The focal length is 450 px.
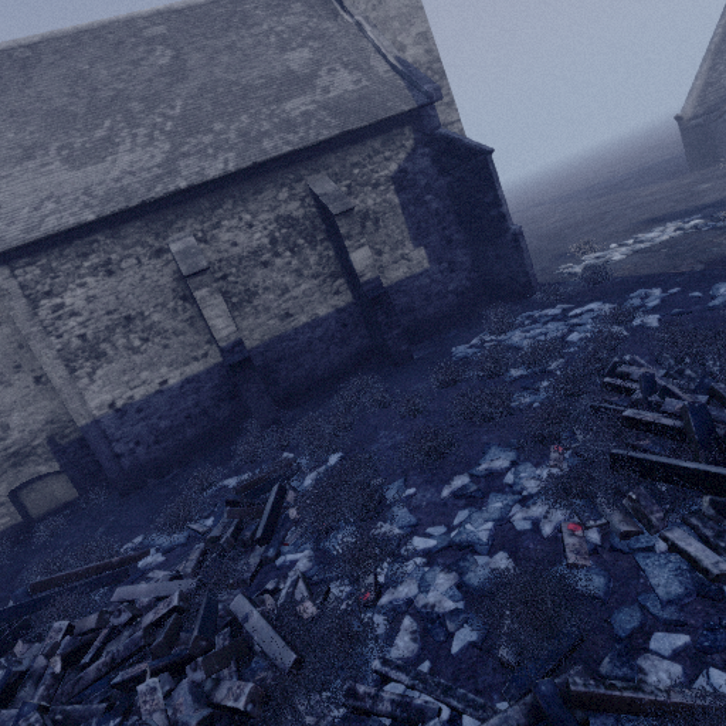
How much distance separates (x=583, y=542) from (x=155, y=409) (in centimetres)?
1117

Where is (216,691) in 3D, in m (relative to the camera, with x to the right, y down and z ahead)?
(-1.45, 3.23, 4.64)

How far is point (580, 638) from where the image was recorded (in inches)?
159

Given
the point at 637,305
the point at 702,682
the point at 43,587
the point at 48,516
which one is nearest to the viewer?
the point at 702,682

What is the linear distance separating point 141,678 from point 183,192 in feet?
35.9

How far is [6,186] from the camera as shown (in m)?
11.6

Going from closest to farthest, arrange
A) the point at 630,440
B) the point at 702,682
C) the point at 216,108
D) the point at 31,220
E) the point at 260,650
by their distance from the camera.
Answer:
1. the point at 702,682
2. the point at 260,650
3. the point at 630,440
4. the point at 31,220
5. the point at 216,108

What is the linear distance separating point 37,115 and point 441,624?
52.2 feet

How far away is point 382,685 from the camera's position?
4.49 metres

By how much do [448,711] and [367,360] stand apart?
1099cm

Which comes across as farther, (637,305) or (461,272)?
(461,272)

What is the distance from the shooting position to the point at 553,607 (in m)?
4.16

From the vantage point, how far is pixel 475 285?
15498 mm

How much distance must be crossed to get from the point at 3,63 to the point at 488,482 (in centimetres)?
1759

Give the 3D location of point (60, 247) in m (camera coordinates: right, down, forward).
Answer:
(-7.66, -2.95, 11.38)

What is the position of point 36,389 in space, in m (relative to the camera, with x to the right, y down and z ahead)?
(-8.76, 0.67, 12.22)

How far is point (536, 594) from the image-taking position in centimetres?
429

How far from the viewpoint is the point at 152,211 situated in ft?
39.2

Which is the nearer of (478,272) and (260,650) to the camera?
(260,650)

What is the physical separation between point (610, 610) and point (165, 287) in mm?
11912

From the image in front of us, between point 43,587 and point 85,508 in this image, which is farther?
point 85,508

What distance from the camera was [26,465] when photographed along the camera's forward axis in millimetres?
12391

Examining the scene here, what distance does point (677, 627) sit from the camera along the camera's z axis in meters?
3.89
